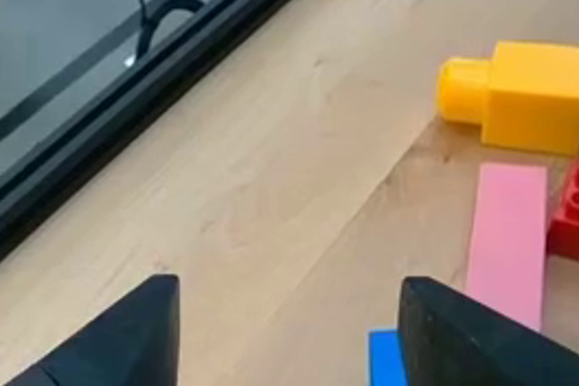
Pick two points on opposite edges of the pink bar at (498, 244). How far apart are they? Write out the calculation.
Actual size ≈ 2.4 cm
Edge pixels: (470, 243), (545, 248)
Apparent size = √((545 − 470)² + (248 − 243)²) = 75 px
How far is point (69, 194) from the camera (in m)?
0.315
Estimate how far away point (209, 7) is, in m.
0.367
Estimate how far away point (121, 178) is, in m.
0.319
